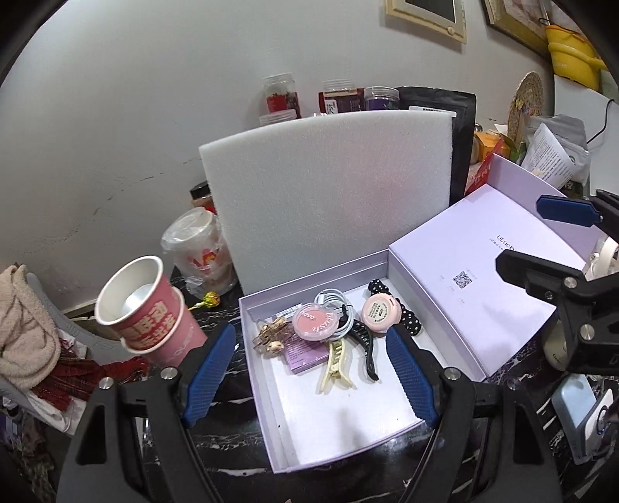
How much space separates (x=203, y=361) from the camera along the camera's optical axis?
79 millimetres

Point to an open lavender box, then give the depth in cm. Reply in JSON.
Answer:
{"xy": [341, 426], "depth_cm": 21.1}

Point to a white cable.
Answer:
(337,300)

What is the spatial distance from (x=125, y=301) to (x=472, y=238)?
425 millimetres

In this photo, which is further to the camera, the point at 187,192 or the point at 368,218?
the point at 187,192

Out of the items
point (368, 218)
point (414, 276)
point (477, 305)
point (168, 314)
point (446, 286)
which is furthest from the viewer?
point (368, 218)

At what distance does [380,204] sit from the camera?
30.5 centimetres

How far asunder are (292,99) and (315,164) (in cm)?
19.2

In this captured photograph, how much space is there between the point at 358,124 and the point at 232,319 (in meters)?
0.327

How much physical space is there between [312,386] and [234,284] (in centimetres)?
22.8

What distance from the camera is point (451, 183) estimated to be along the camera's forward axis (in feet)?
0.985

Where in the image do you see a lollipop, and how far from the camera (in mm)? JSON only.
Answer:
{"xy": [209, 299], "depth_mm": 359}

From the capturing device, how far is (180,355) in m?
0.199

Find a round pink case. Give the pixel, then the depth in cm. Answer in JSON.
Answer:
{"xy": [381, 312], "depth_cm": 27.5}

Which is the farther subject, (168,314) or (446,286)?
(446,286)

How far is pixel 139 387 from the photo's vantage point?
0.204 ft

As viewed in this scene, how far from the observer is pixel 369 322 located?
0.279 m

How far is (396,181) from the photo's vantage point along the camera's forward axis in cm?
28.7

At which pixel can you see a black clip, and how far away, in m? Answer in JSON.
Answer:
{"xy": [366, 348], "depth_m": 0.262}

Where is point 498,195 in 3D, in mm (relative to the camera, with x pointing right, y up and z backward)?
(303, 106, -278)

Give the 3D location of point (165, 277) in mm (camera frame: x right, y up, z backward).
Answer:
(-128, -14, -185)

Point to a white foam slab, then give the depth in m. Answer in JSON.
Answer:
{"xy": [333, 194], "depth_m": 0.295}

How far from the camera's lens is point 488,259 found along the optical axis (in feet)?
0.767
